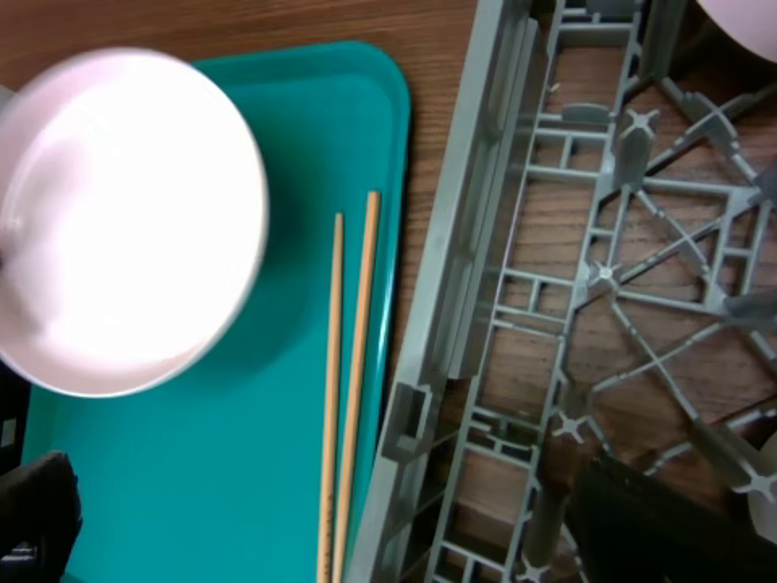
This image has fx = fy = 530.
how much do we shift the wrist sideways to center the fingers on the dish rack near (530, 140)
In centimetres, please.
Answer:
Right 10.0 centimeters.
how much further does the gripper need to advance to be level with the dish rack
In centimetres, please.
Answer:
Roughly 19.5 centimeters.
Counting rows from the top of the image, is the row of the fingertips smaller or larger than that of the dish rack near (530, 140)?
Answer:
Larger.
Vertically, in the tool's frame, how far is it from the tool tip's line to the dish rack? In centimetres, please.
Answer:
Up 3.1 centimeters.
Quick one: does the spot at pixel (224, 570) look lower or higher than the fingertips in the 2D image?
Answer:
Lower.
